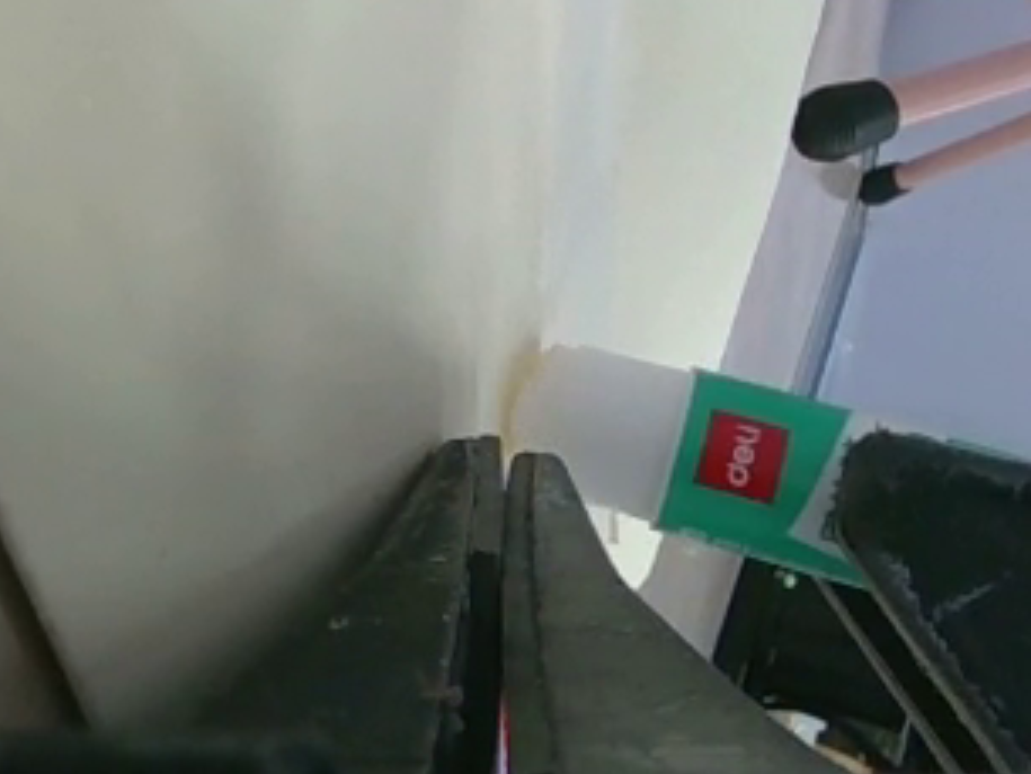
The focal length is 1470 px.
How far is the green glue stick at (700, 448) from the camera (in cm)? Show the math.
True size ≈ 1.8 cm
Opposite edges: (676, 531), (722, 375)
Size in pixels = √((722 - 676)² + (531 - 375)²) = 163 px
Distance from the camera = focal length × true size / size in pixels = 1470 × 1.8 / 163 = 16.2 cm
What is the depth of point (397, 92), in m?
0.116
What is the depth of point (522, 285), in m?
0.161
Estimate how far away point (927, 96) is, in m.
0.400
